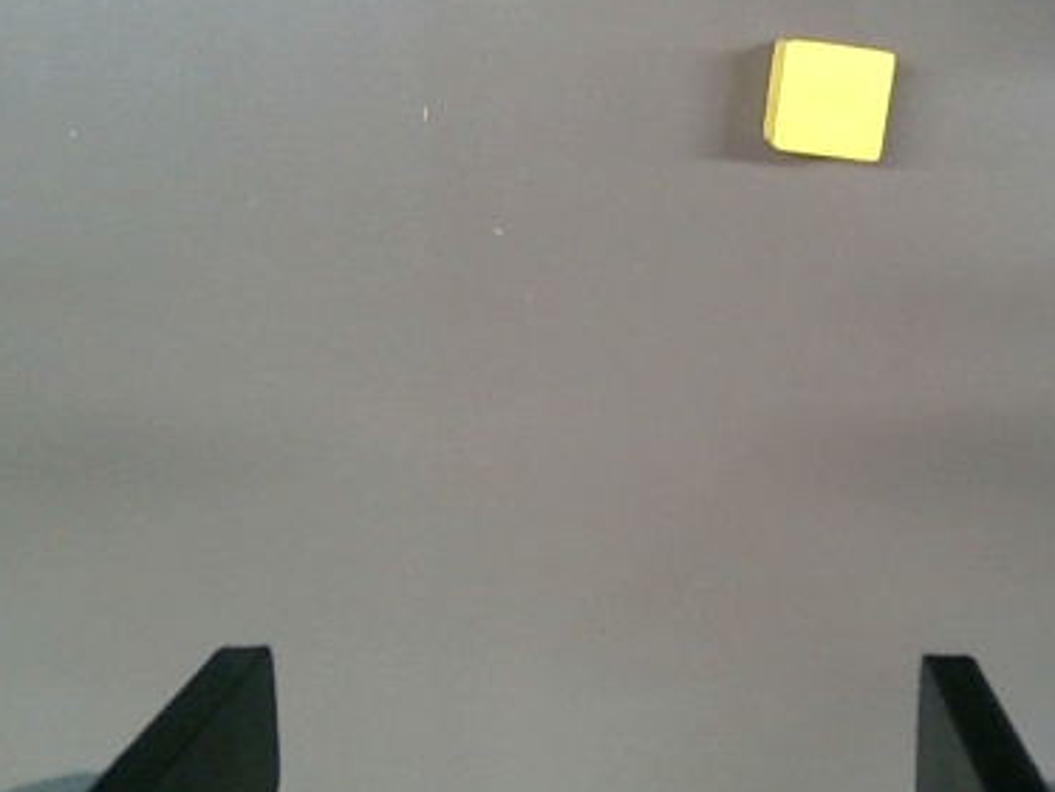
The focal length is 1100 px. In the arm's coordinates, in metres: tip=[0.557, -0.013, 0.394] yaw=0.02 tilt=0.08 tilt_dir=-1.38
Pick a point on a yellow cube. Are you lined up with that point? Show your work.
Yellow cube: pixel (827, 89)
Spot straight below the gripper: (639, 250)
Error right in the image ≈ 0.086 m
Error up in the image ≈ 0.081 m
Image right, in the arm's axes = (cos(yaw), sin(yaw)) = (cos(0.02), sin(0.02)) = (1.000, 0.020)
Image up, in the arm's axes = (-sin(yaw), cos(yaw)) = (-0.020, 1.000)
Move = error right × image right + error up × image up = 0.086 × (1.000, 0.020) + 0.081 × (-0.020, 1.000) = (0.084, 0.083) m
Goal = tip + move = (0.557, -0.013) + (0.084, 0.083) = (0.641, 0.070) m
Length of the move = √(0.084² + 0.083²) = 0.118 m
Lined up (within 0.02 m)? 0.118 ≥ 0.02, so no
